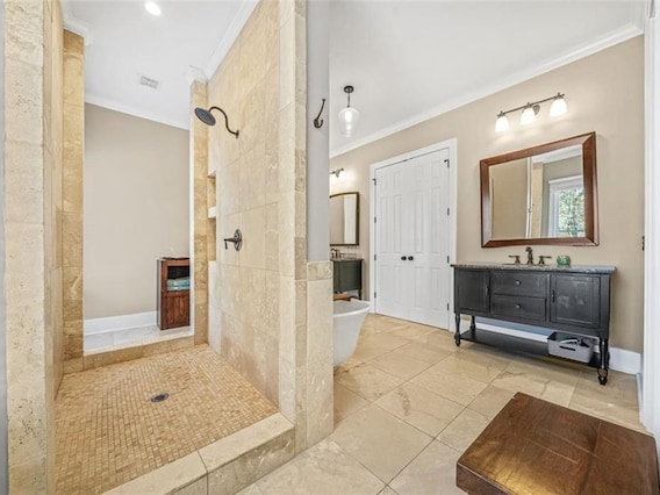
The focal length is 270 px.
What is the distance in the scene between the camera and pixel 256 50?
176cm

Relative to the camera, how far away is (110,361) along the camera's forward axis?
7.03 ft

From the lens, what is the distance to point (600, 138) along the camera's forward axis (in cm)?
236

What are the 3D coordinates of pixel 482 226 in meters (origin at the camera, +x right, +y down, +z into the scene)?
(1.66, -0.23, 3.02)

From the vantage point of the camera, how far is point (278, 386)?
1499 millimetres

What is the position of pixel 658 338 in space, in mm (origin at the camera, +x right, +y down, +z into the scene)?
(1551, 432, 1315)

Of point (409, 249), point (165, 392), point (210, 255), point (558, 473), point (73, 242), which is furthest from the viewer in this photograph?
point (409, 249)

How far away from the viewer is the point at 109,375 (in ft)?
6.44

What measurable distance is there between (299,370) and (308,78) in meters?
1.48

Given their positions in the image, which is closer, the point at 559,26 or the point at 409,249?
the point at 559,26

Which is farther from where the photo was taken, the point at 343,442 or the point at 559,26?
the point at 559,26

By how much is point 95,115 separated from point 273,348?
3.47 metres

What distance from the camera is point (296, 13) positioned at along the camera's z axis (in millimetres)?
1342

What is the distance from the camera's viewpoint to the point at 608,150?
2327mm

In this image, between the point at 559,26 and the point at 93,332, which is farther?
the point at 93,332

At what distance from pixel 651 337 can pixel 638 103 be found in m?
1.95

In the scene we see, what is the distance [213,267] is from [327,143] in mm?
1618

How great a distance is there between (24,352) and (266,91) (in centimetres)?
155

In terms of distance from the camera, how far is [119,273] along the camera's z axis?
3238mm

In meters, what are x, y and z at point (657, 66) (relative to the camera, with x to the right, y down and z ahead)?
(1.52, -0.84, 1.29)

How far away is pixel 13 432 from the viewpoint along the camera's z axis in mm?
740

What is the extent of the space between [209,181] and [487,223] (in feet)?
9.52

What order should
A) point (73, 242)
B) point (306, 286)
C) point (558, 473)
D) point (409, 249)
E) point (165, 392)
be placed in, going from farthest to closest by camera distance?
1. point (409, 249)
2. point (73, 242)
3. point (165, 392)
4. point (306, 286)
5. point (558, 473)
